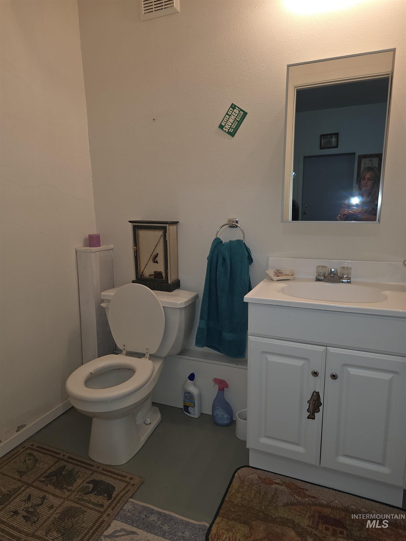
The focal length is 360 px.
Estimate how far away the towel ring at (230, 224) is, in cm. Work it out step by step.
Edges: (215, 235), (245, 235)
Physical size ≈ 15.4 cm
Apparent size = 245 − 215 = 30 px
Distance from the camera = focal length × physical size / apparent size = 360 × 15.4 / 30 = 184.8 cm
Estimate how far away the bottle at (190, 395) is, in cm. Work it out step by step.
Edges: (191, 372), (193, 417)
Physical size ≈ 25.2 cm
Apparent size = √((193 − 191)² + (417 − 372)²) = 45 px
Distance from the camera = focal length × physical size / apparent size = 360 × 25.2 / 45 = 201.6 cm
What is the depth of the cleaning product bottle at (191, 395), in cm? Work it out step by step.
Edges: (192, 372), (193, 417)
Physical size ≈ 25.2 cm
Apparent size = √((193 − 192)² + (417 − 372)²) = 45 px
Distance from the camera = focal length × physical size / apparent size = 360 × 25.2 / 45 = 201.6 cm
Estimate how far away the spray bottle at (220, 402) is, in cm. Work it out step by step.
Edges: (222, 379), (222, 425)
Physical size ≈ 24.9 cm
Apparent size = 425 − 379 = 46 px
Distance from the camera = focal length × physical size / apparent size = 360 × 24.9 / 46 = 194.9 cm
